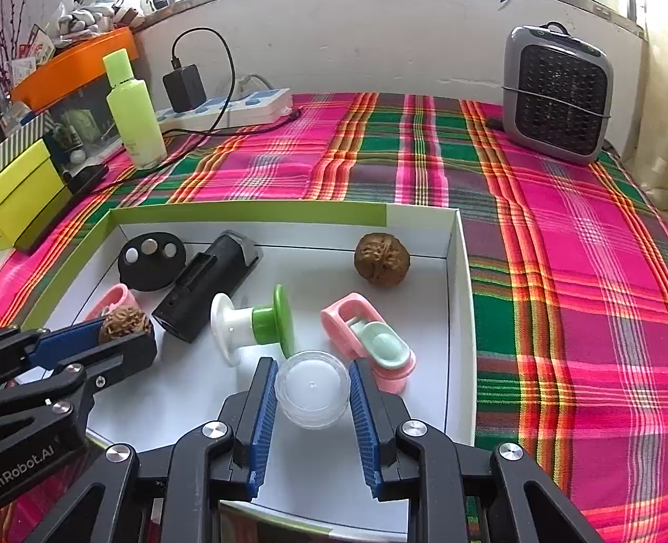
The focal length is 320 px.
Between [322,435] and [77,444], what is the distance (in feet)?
0.310

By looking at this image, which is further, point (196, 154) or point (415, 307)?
point (196, 154)

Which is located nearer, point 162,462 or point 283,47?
point 162,462

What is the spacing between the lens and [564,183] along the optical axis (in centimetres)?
23.2

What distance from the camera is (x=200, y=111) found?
37.2 cm

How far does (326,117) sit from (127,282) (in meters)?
0.287

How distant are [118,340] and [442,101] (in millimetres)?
440

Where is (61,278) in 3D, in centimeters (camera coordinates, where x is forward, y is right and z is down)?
(15.9, -18.1, 0.2)

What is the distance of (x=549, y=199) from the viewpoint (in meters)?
0.215

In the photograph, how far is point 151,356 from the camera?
13.3cm

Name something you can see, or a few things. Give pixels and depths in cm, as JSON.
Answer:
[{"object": "white tray", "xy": [462, 301], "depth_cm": 12.7}]

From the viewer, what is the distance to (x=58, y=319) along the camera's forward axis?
15.6 centimetres

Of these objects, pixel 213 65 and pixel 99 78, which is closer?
pixel 99 78

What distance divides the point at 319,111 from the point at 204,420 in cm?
36.7

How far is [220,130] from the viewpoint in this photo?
1.206 ft

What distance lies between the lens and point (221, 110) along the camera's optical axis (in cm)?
36.0

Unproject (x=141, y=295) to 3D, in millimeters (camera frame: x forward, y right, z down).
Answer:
(180, -123, 15)

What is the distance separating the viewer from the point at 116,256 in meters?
0.210
